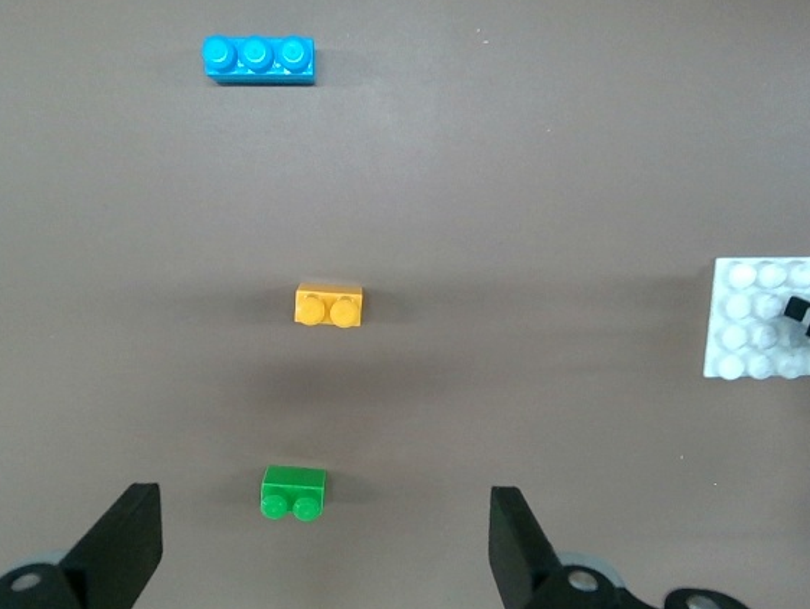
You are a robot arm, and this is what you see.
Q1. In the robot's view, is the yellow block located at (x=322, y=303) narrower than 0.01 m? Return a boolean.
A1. false

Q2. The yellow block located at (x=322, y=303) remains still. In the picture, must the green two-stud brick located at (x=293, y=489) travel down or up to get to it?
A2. up

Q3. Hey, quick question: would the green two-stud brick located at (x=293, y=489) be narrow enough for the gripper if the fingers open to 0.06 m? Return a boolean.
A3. true

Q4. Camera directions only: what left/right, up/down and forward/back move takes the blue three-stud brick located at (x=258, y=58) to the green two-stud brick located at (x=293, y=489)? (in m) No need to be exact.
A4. 0.02 to the right; 0.40 down; 0.09 forward

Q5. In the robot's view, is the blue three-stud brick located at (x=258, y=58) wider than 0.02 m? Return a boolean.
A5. true

